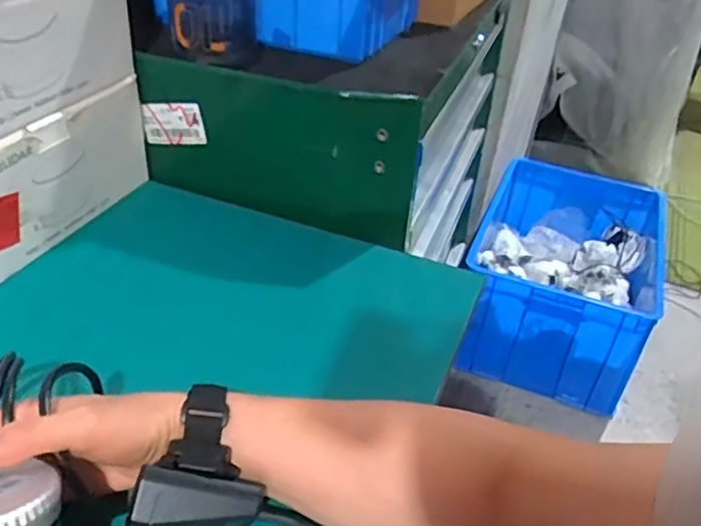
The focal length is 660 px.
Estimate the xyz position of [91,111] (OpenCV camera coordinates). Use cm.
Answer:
(-25.0, -14.6, 63.9)

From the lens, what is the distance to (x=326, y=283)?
63.5cm

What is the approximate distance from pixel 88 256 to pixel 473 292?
37.4cm

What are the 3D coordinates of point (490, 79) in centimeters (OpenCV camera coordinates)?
(24.8, -32.3, 116.9)

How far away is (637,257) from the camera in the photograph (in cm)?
164.7

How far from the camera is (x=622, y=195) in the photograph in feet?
5.612

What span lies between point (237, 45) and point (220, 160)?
0.125 m

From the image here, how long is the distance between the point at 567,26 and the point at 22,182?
6.435 ft

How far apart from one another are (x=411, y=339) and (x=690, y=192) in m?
2.016

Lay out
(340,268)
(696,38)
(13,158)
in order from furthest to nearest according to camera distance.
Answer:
(696,38), (340,268), (13,158)

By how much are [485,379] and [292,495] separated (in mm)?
1216

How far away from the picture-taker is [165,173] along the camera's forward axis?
29.79 inches

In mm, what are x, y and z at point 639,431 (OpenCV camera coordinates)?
(647, 376, 1482)

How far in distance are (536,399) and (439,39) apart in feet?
3.281

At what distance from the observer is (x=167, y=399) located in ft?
1.320

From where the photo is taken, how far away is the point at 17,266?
0.610 meters

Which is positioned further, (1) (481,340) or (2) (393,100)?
(1) (481,340)

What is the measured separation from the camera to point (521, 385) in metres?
1.547

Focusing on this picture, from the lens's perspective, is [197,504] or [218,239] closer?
[197,504]

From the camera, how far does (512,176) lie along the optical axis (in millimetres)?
1814

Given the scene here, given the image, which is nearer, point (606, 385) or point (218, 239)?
point (218, 239)

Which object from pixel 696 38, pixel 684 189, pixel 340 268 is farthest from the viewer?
pixel 684 189

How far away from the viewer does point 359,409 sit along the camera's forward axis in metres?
0.423
